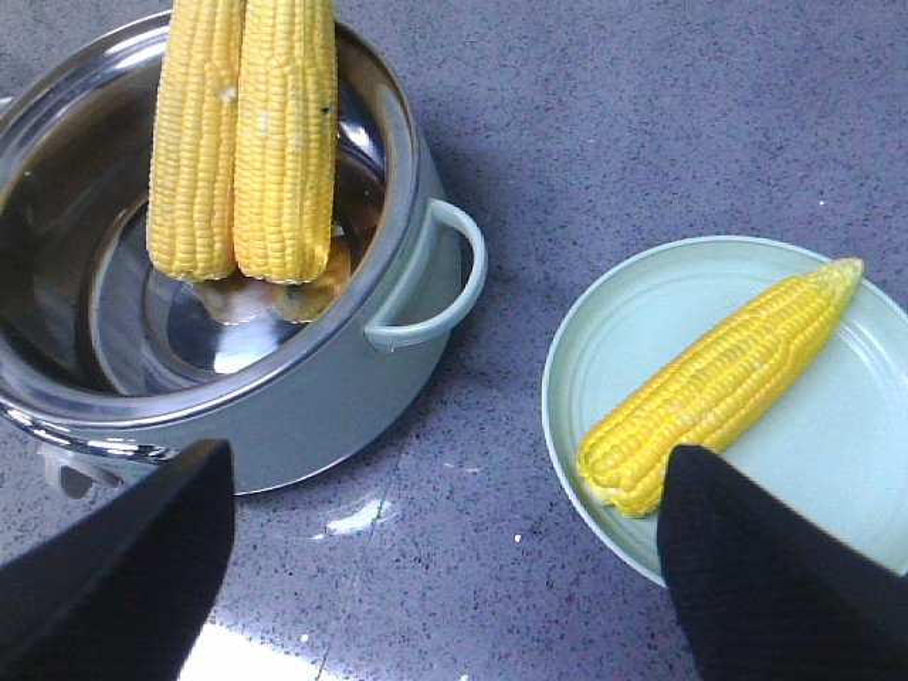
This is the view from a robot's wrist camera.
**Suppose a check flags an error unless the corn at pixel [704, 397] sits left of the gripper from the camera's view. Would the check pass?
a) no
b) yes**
a

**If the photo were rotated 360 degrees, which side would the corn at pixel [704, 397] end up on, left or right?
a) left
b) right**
b

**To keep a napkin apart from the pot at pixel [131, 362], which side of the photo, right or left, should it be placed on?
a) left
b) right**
b

